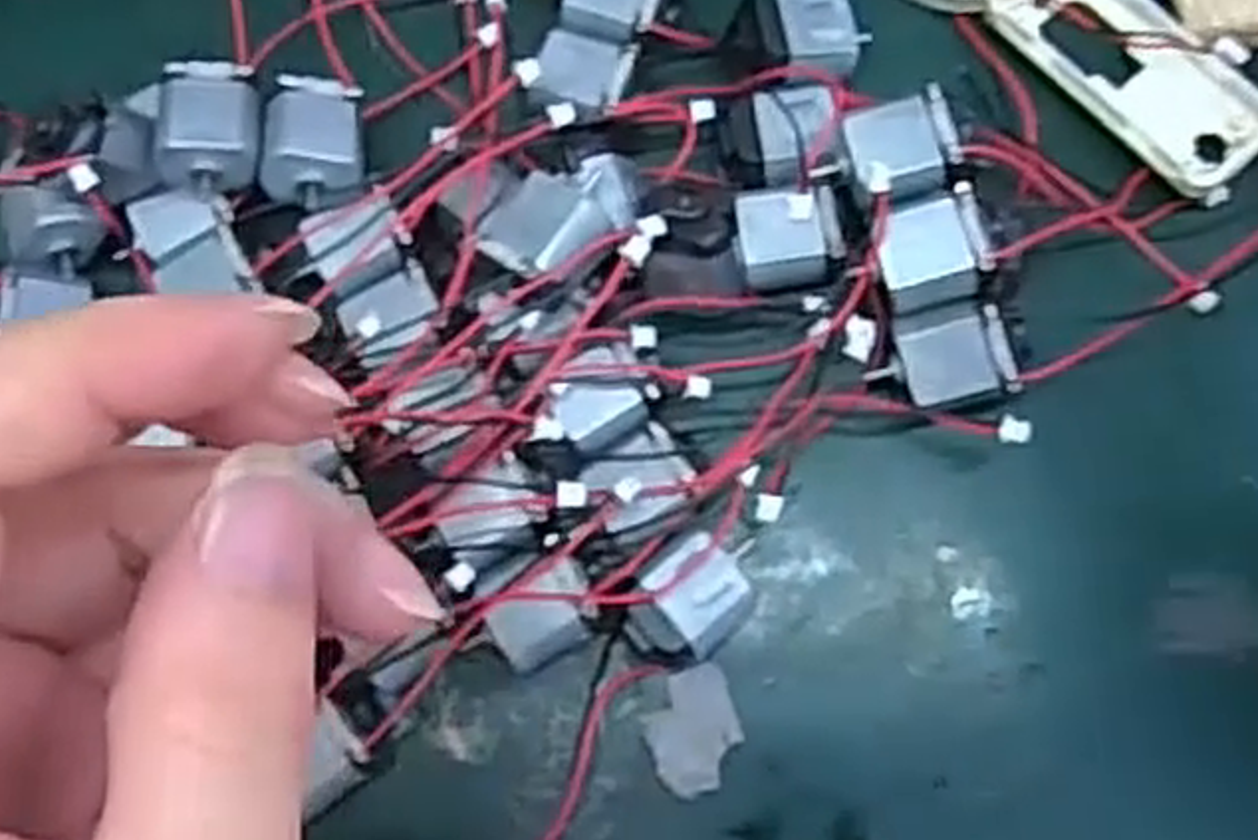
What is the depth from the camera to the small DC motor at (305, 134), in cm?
29.4
